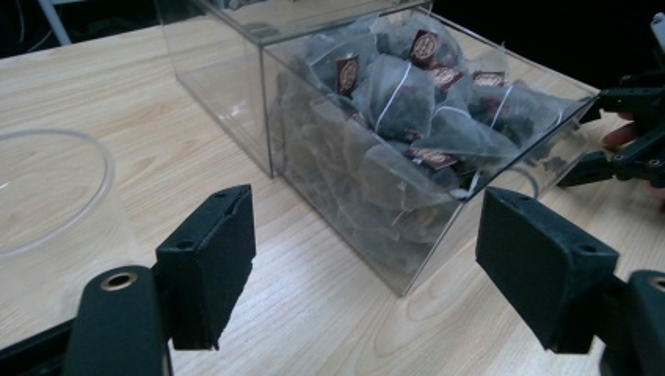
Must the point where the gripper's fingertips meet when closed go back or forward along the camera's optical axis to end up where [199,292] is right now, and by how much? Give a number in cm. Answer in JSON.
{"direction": "back", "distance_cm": 4.5}

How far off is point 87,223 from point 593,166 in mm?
373

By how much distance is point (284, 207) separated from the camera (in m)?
0.253

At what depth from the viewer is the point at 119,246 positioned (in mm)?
218

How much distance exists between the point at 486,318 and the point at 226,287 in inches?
7.19

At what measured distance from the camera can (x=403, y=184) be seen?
0.521 ft

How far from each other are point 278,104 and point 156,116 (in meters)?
0.164

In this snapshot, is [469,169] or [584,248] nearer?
[584,248]

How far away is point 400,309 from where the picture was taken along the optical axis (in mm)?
207

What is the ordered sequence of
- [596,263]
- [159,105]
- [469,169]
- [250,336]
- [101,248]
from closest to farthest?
[596,263], [469,169], [250,336], [101,248], [159,105]

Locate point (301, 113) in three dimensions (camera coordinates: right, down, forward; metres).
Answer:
(-0.018, -0.044, 0.201)

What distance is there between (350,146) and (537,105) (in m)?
0.109

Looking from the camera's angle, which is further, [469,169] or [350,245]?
[350,245]

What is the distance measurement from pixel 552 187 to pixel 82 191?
37.1cm

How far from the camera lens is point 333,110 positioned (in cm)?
17.6

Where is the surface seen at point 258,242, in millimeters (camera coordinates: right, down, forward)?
(-51, 36, 230)

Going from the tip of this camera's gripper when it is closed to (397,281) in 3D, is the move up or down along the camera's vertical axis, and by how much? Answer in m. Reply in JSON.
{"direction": "down", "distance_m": 0.048}

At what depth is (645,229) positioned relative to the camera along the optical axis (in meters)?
0.267

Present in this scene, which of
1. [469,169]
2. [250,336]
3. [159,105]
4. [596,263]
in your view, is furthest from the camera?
[159,105]

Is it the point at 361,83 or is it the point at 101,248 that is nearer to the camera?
the point at 361,83

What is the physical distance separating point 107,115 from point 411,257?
29.5cm

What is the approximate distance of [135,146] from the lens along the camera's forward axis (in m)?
0.283

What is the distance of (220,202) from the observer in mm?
88

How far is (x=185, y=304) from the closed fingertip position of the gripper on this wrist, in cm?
6.1

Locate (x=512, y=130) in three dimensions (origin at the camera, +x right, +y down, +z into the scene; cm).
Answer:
(10.0, -3.2, 18.9)

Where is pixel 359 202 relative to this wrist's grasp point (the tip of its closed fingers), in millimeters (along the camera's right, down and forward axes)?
(6, 1, 85)

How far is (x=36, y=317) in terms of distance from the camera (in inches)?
7.33
